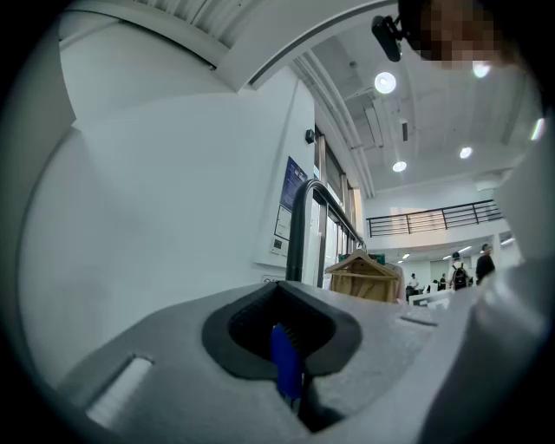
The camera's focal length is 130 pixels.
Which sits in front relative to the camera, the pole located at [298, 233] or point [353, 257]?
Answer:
the pole located at [298, 233]
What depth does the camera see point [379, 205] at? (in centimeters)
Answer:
approx. 471.3 centimeters
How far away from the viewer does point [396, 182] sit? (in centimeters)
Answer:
approx. 434.5 centimeters
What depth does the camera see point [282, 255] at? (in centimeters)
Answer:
approx. 82.1 centimeters
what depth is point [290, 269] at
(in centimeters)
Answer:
approx. 18.6 centimeters
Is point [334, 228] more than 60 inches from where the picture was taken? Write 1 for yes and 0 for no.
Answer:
1
